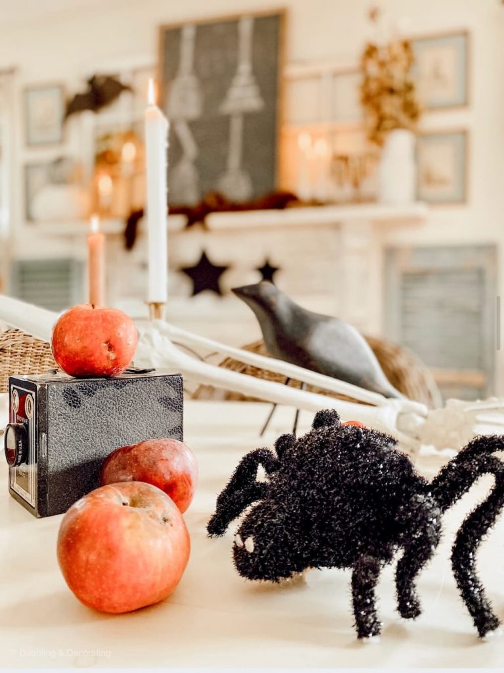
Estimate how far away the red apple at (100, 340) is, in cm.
51.9
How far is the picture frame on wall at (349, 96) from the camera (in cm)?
321.5
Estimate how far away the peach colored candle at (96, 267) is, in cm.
91.4
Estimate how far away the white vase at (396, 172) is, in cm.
295.1
